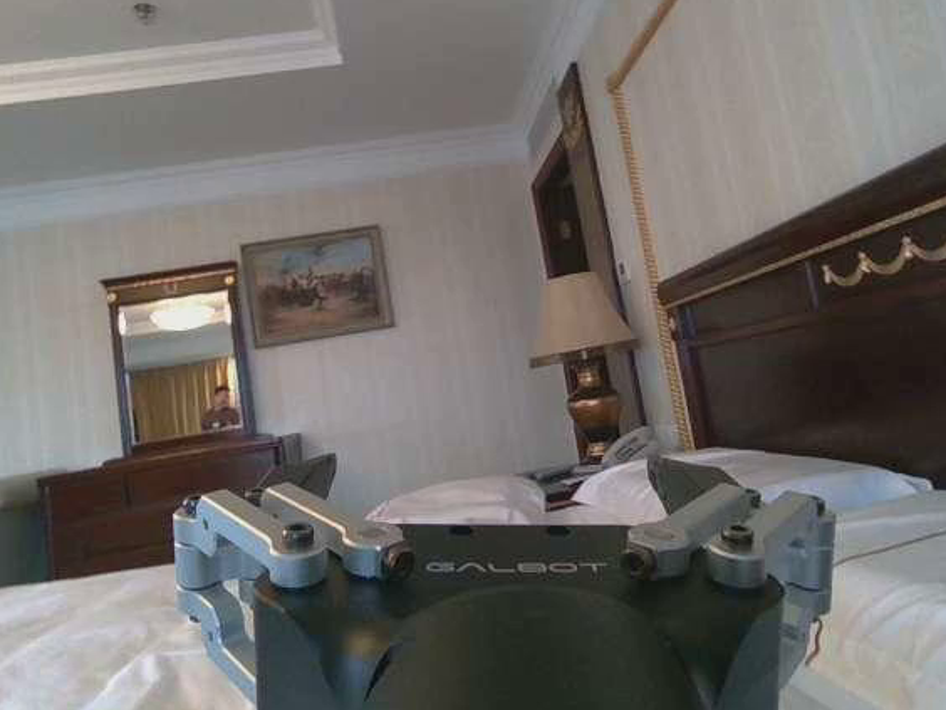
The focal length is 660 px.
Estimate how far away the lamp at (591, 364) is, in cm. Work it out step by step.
Actual size ≈ 52.5 cm
Edge pixels: (545, 288), (620, 412)
Size in pixels = √((620 − 545)² + (412 − 288)²) = 145 px
Distance from the camera = focal length × actual size / size in pixels = 660 × 52.5 / 145 = 239.0 cm
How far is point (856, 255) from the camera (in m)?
1.169
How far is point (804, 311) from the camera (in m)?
1.349
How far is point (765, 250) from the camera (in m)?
1.440
